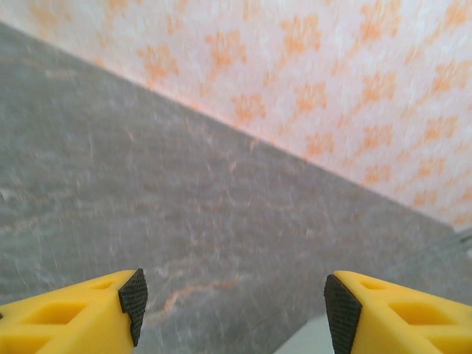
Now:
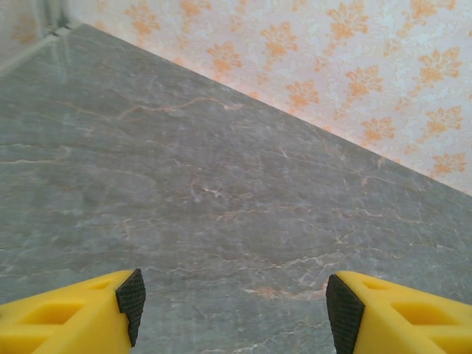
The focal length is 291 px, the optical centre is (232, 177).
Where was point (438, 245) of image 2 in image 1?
[307, 231]
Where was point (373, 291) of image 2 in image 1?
on the gripper
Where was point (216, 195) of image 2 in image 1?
[6, 197]
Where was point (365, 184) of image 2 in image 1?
[233, 169]
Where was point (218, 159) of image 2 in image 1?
[21, 144]
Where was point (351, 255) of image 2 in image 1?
[208, 257]
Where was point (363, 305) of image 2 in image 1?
on the gripper
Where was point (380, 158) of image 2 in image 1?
[253, 140]
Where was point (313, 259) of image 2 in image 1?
[156, 270]
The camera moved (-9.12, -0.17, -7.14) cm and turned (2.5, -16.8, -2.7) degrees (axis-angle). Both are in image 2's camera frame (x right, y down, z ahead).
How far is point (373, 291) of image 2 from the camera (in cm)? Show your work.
Match in image 1: it moves with the camera, so can't triangulate
Depth ≈ 7.4 cm
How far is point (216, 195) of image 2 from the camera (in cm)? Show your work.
Match in image 1: (6, 197)
Lens distortion: small
Without the rotation = (6, 197) rotated by (-2.5, 16.8, 2.7) degrees = (119, 199)
Parallax in x = 119 - 216 = -97 px
Pixels from centre = 119 - 232 = -113 px
Depth = (focal length * move right - pixels from centre * move ahead) / parallax = (291 * (-9.12) - (-113) * (-7.14)) / (-97) = (-2653.92 - 806.82) / (-97) = -3460.74 / (-97) = 35.7 cm
